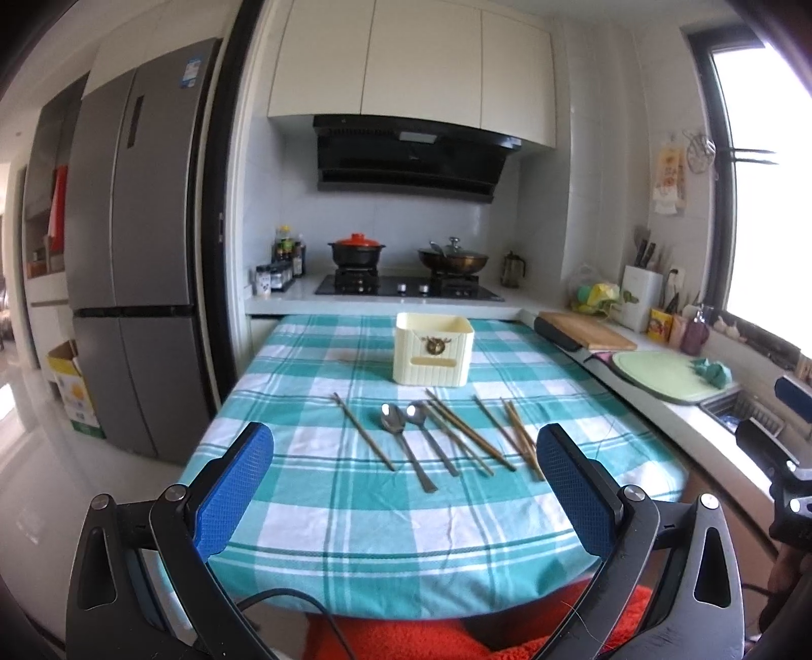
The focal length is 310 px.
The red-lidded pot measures 0.20m across.
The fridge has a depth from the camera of 0.95m.
